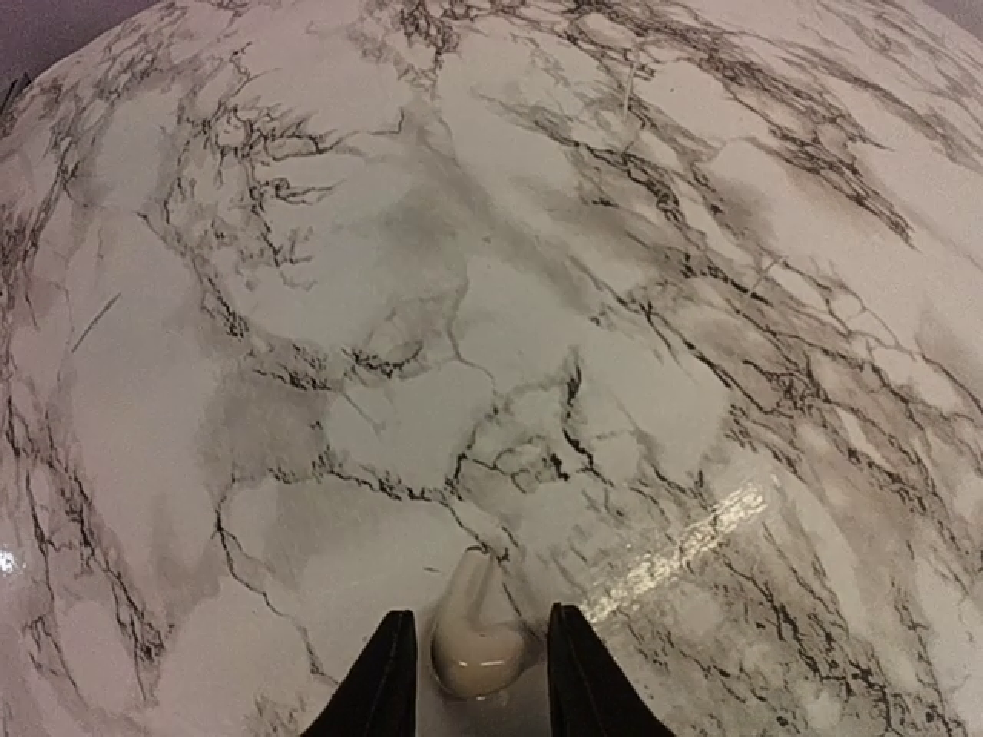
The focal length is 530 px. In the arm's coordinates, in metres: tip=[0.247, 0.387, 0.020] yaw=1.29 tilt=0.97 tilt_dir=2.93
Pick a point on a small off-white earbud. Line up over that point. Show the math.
Small off-white earbud: at (479, 659)
Spot straight below the gripper: (487, 633)
Error right in the picture ≈ -0.001 m
Error up in the picture ≈ -0.006 m
Picture right, in the arm's axes = (cos(yaw), sin(yaw)) = (cos(1.29), sin(1.29)) = (0.277, 0.961)
Picture up, in the arm's axes = (-sin(yaw), cos(yaw)) = (-0.961, 0.277)
Move = error right × picture right + error up × picture up = -0.001 × (0.277, 0.961) + (-0.006) × (-0.961, 0.277) = (0.005, -0.003) m
Goal = tip + move = (0.247, 0.387) + (0.005, -0.003) = (0.252, 0.384) m
Length of the move = √(0.005² + (-0.003)²) = 0.006 m
Lined up before moving (within 0.02 m)? 0.006 < 0.02, so yes
